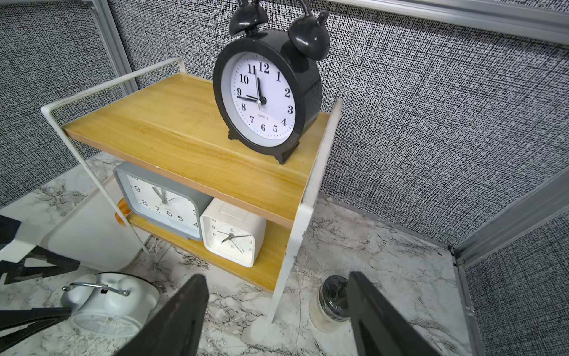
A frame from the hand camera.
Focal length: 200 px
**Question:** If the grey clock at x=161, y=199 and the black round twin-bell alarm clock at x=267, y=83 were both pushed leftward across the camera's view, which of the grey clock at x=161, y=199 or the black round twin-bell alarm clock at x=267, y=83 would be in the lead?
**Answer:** the grey clock

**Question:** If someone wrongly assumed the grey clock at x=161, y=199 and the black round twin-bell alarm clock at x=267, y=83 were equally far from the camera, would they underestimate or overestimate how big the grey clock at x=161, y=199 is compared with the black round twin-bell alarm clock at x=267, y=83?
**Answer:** underestimate

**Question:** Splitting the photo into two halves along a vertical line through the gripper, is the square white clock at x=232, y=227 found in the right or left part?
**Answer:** left

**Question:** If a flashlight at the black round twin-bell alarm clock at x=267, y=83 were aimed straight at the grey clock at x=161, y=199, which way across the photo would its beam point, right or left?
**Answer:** left

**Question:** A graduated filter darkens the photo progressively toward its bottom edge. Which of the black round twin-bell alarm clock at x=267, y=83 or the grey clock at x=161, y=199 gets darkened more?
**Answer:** the grey clock

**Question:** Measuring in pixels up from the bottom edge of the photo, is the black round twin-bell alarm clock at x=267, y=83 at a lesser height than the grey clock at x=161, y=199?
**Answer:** no

